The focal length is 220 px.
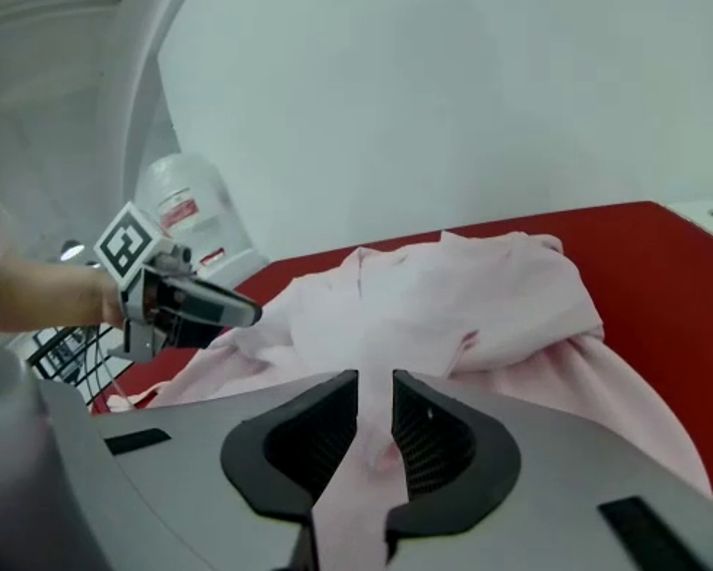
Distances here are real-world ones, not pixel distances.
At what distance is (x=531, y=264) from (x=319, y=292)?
0.337 m

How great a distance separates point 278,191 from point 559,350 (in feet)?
2.555

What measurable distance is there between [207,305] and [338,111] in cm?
51.9

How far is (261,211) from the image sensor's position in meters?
0.772

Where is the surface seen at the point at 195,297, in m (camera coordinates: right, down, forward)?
(-0.163, 0.015, 0.200)

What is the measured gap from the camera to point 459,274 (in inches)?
10.89

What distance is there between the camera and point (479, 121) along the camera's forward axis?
1.072 feet

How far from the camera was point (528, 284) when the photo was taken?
0.613ft

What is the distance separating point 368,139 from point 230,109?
1.868 ft

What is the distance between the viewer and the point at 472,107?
317 mm

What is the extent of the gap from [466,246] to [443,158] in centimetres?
22.4

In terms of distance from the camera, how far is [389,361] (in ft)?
0.624

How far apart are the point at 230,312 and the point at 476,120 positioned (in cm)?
52.1

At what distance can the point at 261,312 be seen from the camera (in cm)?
24.8

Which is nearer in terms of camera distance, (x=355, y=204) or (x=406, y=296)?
(x=406, y=296)

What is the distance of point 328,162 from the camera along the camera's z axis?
0.539 meters

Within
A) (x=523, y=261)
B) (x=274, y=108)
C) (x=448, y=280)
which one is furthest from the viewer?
(x=274, y=108)

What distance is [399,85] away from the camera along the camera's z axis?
35.6cm

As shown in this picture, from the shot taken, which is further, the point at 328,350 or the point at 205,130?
the point at 205,130

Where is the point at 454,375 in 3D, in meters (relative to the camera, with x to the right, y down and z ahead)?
(0.076, 0.072, 0.159)

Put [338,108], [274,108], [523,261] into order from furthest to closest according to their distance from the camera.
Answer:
[274,108]
[338,108]
[523,261]

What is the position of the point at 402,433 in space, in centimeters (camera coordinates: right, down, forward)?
(2.1, 7.2, 9.7)

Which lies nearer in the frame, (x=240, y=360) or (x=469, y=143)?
(x=240, y=360)
